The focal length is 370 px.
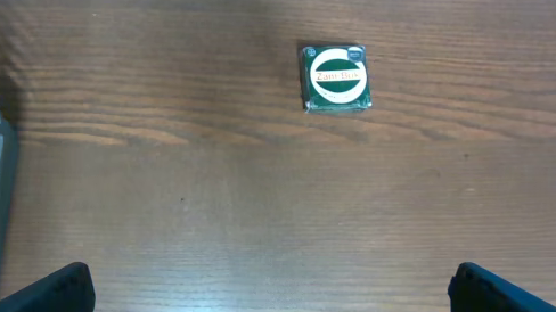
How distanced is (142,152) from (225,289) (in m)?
0.153

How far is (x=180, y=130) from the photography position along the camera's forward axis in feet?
1.187

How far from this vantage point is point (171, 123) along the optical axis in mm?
362

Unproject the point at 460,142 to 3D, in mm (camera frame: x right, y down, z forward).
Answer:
(193, -14, 395)

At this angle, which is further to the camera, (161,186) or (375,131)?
(375,131)

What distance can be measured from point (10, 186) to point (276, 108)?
0.853ft

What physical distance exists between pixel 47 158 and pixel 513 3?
0.531m

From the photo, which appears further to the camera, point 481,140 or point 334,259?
point 481,140

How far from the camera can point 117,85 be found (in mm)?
361

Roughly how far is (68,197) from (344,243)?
10.48 inches

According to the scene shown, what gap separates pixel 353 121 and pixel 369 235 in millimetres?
116

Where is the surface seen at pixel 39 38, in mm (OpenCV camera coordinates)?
(-238, -118, 359)

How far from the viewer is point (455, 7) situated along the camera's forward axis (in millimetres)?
421

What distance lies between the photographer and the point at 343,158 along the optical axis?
0.377 meters

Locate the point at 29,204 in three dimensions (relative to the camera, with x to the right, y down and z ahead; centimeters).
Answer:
(-23.1, 4.5, 33.4)

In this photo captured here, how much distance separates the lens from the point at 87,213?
339 millimetres

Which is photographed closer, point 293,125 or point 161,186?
point 161,186

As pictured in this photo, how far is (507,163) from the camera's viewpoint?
398mm

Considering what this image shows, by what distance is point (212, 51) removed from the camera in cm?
37.8

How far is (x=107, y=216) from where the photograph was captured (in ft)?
1.120

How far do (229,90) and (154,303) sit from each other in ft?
0.705
